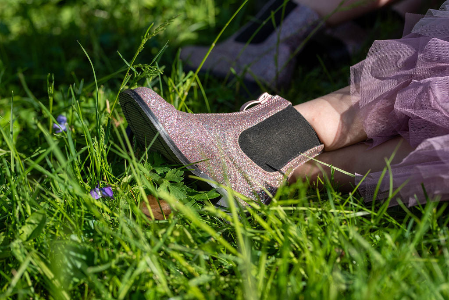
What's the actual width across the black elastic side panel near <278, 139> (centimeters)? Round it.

5 cm

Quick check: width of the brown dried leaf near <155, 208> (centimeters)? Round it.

2 cm

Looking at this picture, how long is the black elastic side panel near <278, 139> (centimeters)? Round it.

8 cm

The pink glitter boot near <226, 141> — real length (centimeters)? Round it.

21 cm

